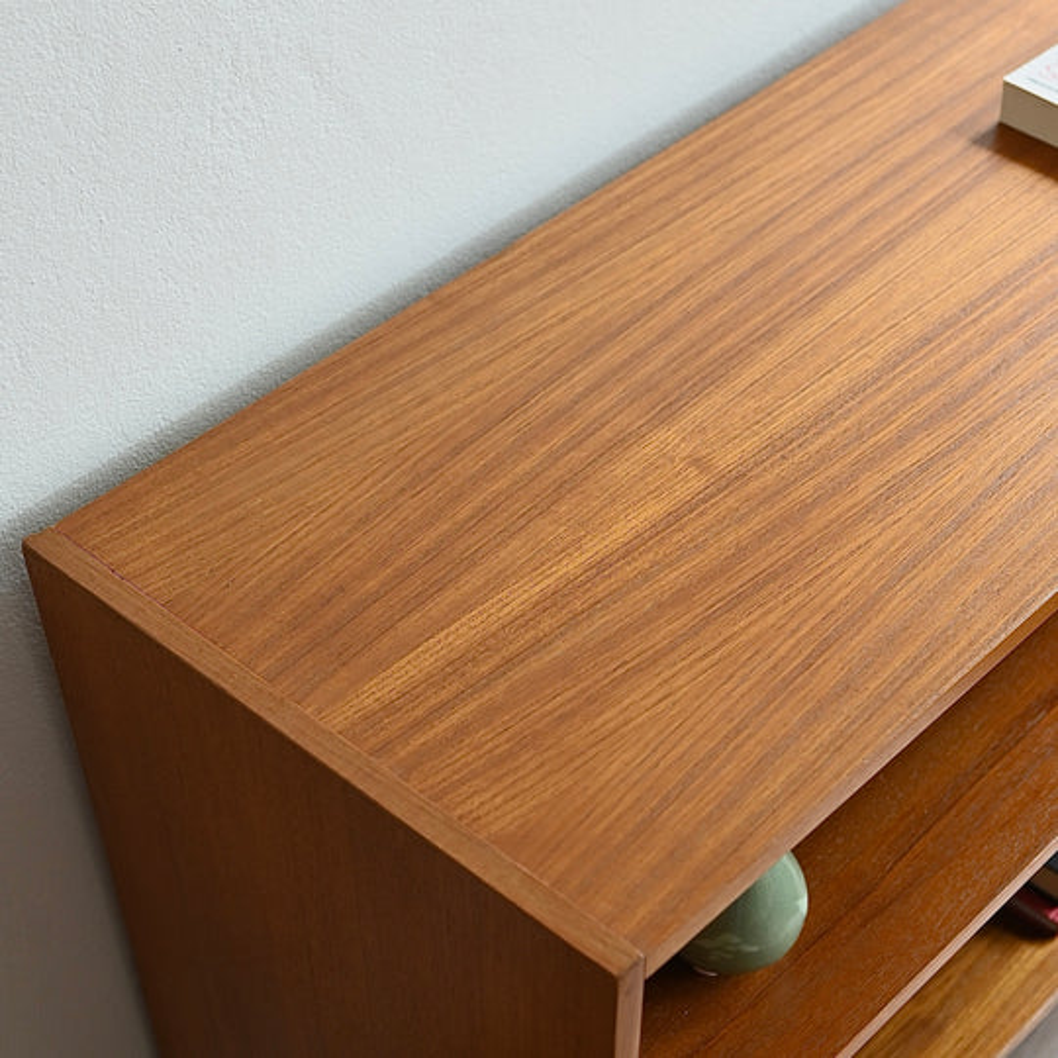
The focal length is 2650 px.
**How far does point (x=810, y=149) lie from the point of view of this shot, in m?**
1.538 m

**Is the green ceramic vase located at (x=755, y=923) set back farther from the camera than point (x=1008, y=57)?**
no

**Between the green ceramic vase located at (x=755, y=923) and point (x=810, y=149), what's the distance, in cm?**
47.3 cm

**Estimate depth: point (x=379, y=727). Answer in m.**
1.217 m

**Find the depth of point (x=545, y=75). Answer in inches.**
59.4 in

